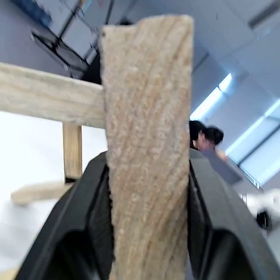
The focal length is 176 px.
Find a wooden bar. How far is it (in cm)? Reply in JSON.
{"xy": [35, 94], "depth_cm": 8.0}
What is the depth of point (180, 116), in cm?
6.5
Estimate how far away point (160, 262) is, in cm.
6.8
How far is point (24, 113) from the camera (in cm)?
8.1
